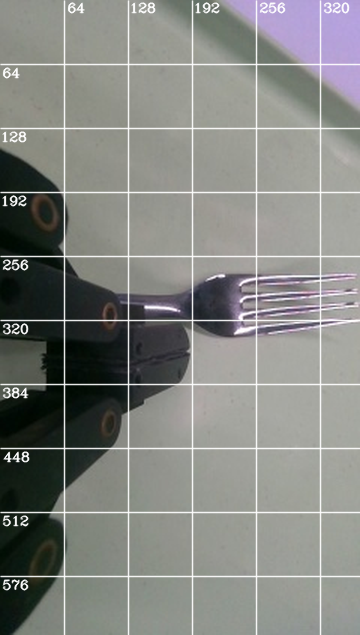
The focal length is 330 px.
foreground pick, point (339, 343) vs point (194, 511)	point (194, 511)
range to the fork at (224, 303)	0.125 meters
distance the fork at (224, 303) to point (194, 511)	0.078 meters
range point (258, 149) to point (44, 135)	0.083 meters
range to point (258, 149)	0.134 meters
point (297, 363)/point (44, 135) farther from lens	point (297, 363)
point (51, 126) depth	0.111 meters
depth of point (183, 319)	0.119 meters
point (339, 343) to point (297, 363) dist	0.023 meters
